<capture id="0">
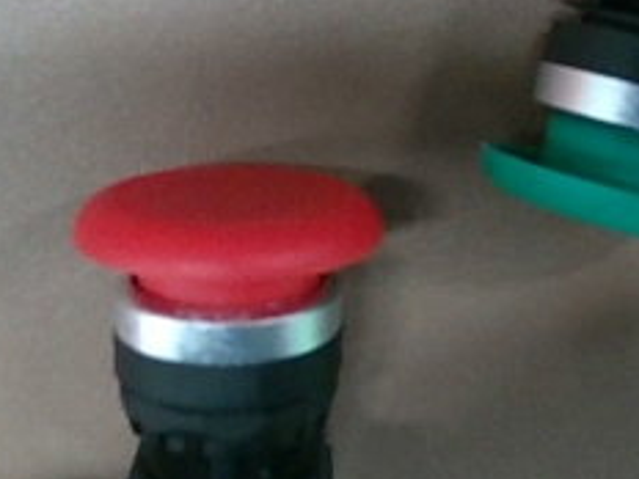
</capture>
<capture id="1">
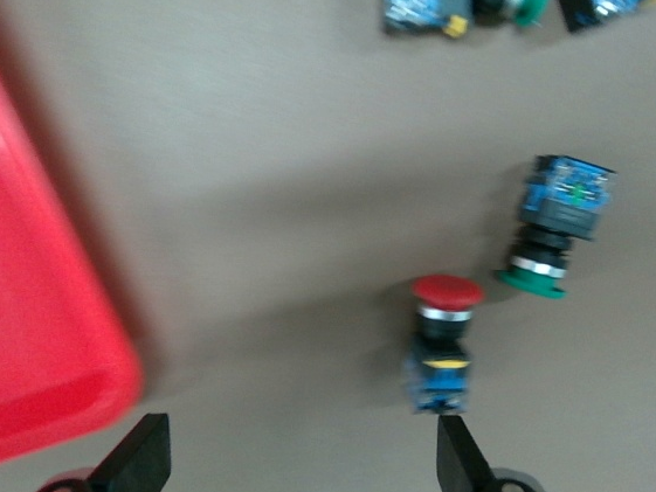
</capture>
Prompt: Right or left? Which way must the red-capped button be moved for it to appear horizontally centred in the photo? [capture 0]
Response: Right

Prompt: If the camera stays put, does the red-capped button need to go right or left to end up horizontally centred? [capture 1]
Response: Left

